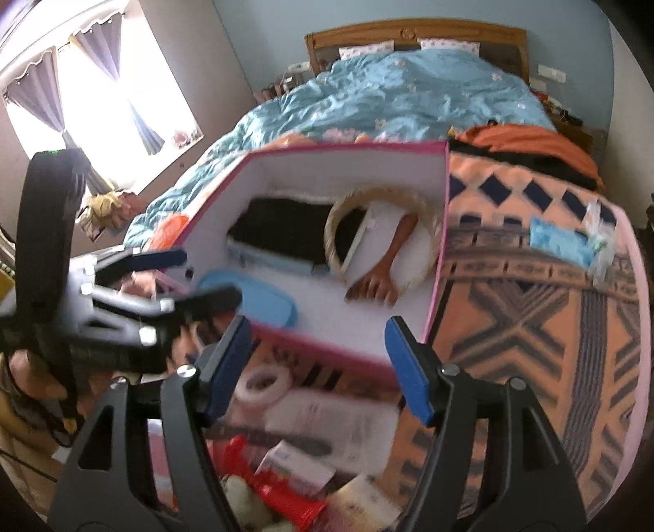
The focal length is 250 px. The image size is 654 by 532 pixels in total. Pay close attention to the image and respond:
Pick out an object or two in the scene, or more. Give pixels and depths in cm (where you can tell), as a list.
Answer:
- blue packet [560, 241]
- box [431, 286]
- comb [387, 262]: 27.0 cm

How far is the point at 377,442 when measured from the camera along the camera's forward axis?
15.7cm

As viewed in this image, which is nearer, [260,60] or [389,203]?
[389,203]

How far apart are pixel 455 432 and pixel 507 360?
0.208m

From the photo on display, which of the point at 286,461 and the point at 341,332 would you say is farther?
the point at 341,332

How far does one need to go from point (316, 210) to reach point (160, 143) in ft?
8.140

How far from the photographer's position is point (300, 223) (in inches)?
13.39

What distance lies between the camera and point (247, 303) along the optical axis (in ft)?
0.913

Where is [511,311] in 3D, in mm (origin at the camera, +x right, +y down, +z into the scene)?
(207, 58, 203)

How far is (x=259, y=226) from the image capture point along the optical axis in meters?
0.351

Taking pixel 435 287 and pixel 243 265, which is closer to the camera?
pixel 435 287

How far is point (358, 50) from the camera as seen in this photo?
1388 millimetres

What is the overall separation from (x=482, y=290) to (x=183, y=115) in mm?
2691

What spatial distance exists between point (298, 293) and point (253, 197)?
0.186 meters

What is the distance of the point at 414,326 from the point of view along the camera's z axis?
0.234 meters

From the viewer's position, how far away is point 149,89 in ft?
5.178

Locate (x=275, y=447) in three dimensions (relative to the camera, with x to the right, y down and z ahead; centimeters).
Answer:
(-3.5, 15.8, 16.2)

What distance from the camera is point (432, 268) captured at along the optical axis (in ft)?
0.877
